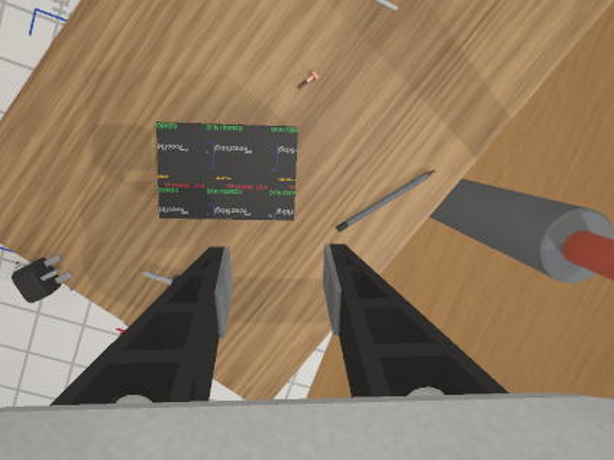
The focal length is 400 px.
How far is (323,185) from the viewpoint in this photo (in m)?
0.44

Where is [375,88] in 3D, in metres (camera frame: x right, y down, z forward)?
(0.072, -0.151, 0.421)

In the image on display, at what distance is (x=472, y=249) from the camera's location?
45.90 inches

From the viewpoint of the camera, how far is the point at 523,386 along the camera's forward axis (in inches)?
51.52

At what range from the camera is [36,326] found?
435mm

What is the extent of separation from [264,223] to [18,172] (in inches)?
10.35

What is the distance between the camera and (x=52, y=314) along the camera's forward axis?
1.424 feet

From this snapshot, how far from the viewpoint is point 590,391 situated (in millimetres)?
1347

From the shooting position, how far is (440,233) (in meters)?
1.14

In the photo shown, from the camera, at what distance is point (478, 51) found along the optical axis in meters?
0.43

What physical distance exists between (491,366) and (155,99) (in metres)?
1.26

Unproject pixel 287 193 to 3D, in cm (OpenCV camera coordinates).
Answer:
(-2.0, -3.6, 37.9)
